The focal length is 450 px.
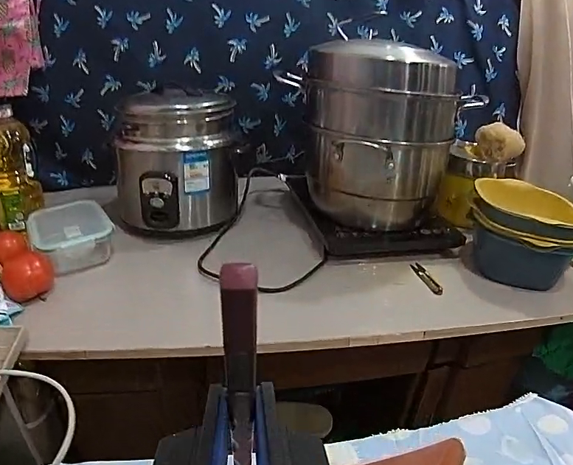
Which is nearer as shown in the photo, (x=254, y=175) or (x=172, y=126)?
(x=172, y=126)

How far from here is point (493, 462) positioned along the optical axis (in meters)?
0.418

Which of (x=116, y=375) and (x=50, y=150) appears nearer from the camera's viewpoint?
(x=116, y=375)

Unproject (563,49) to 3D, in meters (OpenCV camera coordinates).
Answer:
(0.657, -0.442, 0.861)

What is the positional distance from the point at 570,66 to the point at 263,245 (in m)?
0.828

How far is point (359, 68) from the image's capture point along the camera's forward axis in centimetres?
69.0

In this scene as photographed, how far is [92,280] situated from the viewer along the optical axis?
2.312ft

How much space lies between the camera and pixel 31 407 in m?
0.677

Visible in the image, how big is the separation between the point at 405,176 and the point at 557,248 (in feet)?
0.970

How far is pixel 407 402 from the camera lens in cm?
90.6

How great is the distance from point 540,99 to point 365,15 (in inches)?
18.29

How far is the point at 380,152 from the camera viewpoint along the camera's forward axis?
72.9cm

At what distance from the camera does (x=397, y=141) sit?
72.4 cm

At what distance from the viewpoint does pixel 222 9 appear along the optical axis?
92.7 centimetres

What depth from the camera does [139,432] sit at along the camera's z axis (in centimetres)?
77.6

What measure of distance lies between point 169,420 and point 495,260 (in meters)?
0.666

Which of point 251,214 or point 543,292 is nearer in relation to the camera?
point 543,292

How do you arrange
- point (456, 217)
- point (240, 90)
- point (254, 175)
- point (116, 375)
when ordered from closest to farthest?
point (116, 375), point (456, 217), point (240, 90), point (254, 175)

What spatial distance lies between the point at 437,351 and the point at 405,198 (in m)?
0.306

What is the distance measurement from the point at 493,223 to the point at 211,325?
1.623ft

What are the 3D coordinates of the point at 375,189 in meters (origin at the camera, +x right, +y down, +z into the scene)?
(0.153, -0.074, 0.765)

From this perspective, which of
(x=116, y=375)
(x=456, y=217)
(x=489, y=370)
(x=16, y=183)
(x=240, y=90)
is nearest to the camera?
(x=116, y=375)

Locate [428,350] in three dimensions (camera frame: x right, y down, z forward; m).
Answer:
(0.274, 0.217, 0.813)
